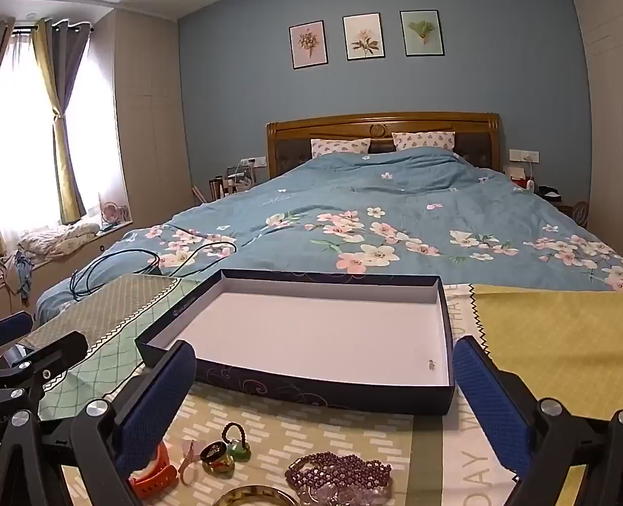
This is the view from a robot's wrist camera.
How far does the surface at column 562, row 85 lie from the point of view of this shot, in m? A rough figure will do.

1.6

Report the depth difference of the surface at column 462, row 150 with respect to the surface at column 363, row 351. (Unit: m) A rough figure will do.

1.6

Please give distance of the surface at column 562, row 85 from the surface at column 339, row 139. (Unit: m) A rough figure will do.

1.9

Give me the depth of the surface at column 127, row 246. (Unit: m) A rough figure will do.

1.0

